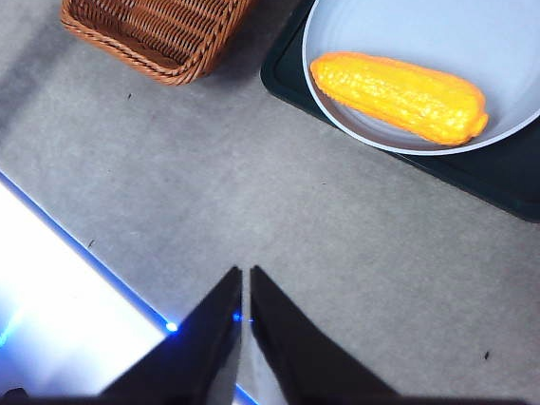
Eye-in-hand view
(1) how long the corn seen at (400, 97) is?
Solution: roughly 13.7 centimetres
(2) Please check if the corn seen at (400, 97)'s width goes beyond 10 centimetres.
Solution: no
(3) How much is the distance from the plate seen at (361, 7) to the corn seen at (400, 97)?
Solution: roughly 11.6 centimetres
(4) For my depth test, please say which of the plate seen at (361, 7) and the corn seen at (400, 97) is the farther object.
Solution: the plate
